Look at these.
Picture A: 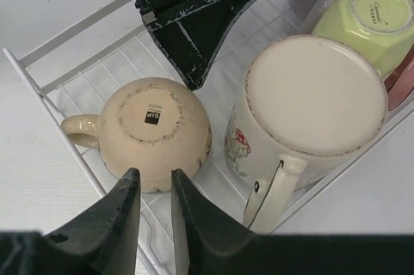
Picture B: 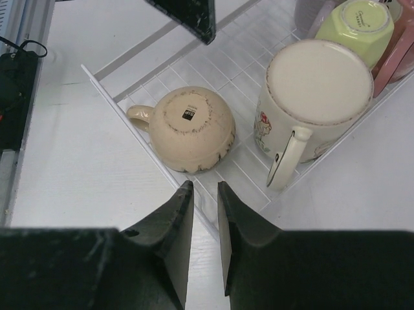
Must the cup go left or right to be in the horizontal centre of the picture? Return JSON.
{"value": "left"}
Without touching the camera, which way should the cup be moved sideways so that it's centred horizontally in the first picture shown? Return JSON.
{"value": "left"}
